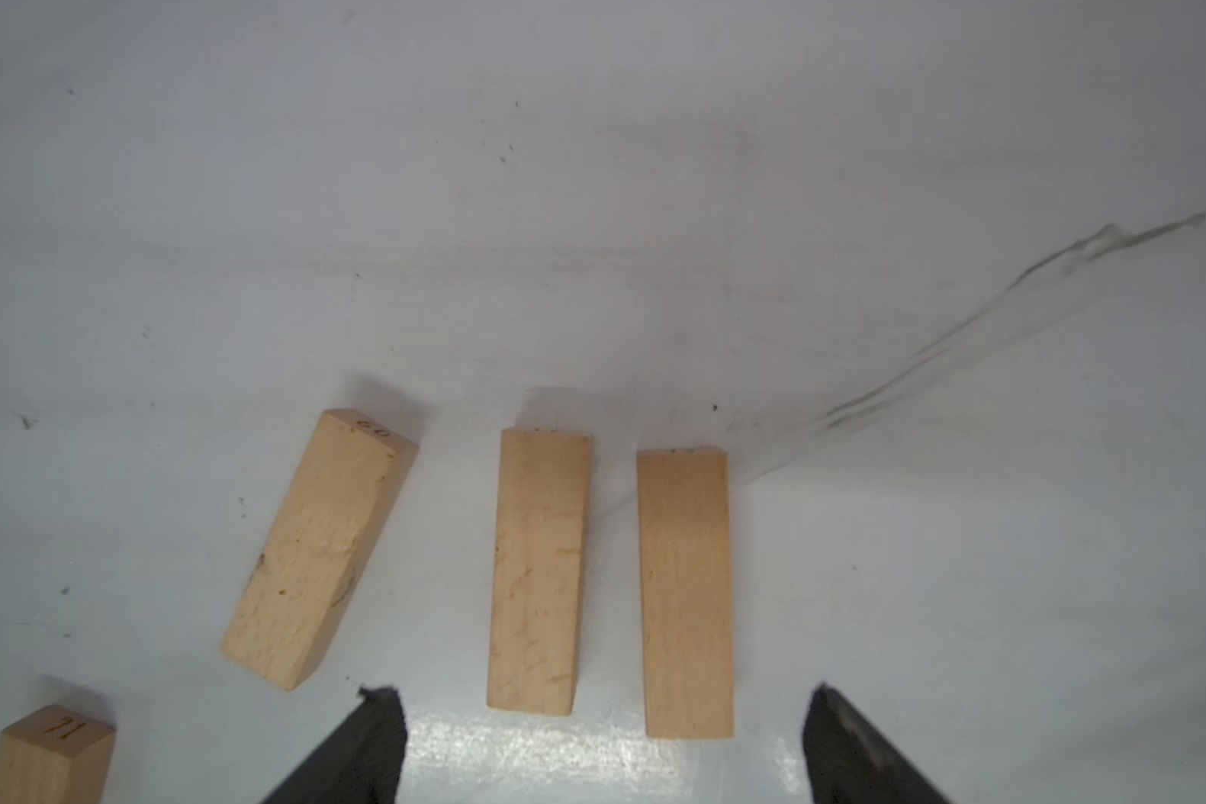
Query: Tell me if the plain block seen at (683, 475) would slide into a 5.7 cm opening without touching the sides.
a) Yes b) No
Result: a)
